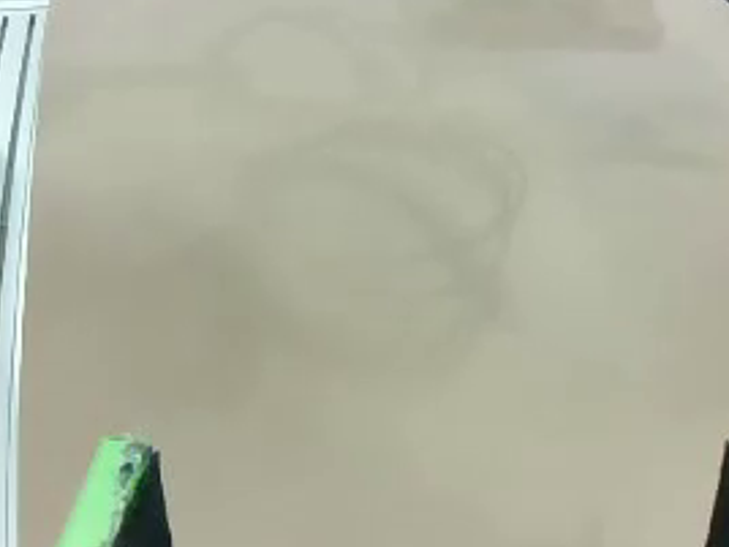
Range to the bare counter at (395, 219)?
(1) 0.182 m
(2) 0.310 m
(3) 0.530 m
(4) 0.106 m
(3)
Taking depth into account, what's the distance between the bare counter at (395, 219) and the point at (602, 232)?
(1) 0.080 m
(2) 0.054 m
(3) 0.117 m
(3)
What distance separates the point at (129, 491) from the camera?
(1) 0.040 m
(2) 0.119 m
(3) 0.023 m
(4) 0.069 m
(2)
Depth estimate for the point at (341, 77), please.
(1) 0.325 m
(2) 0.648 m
(2)
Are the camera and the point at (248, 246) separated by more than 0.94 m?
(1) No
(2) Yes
(1)
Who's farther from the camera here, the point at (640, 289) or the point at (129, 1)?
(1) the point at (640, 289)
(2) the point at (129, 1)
(2)
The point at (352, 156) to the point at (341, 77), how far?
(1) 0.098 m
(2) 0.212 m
(1)
